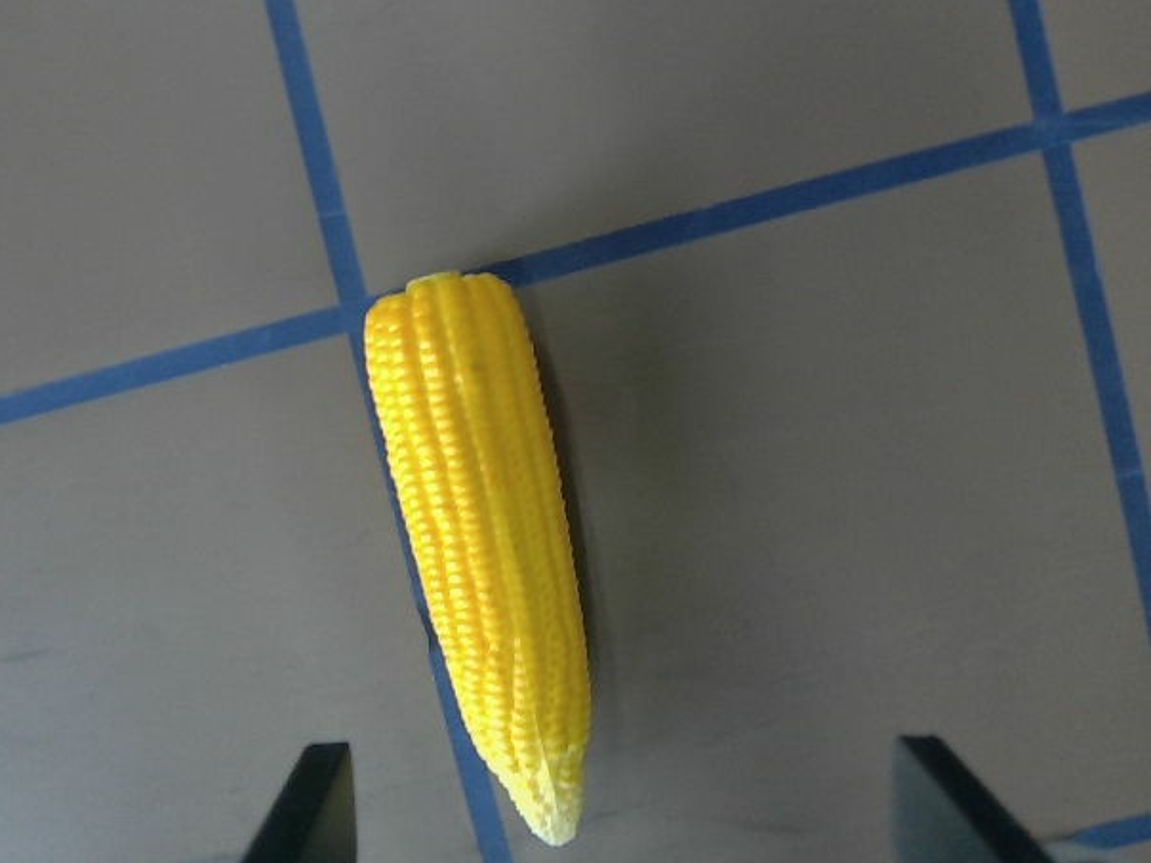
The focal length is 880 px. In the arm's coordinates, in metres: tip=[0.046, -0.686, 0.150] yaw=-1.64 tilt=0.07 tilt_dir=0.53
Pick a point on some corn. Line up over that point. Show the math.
Corn: pixel (450, 349)
Spot straight below the gripper: (599, 587)
Offset right in the picture ≈ -0.045 m
Offset up in the picture ≈ 0.081 m
Picture right, in the arm's axes = (cos(yaw), sin(yaw)) = (cos(-1.64), sin(-1.64)) = (-0.069, -0.998)
Picture up, in the arm's axes = (-sin(yaw), cos(yaw)) = (0.998, -0.069)
Move = offset right · picture right + offset up · picture up = -0.045 · (-0.069, -0.998) + 0.081 · (0.998, -0.069) = (0.084, 0.039) m
Target = tip + move = (0.046, -0.686) + (0.084, 0.039) = (0.130, -0.647) m
Length of the move = √(0.084² + 0.039²) = 0.093 m
Lined up before moving (within 0.02 m)? 0.093 ≥ 0.02, so no
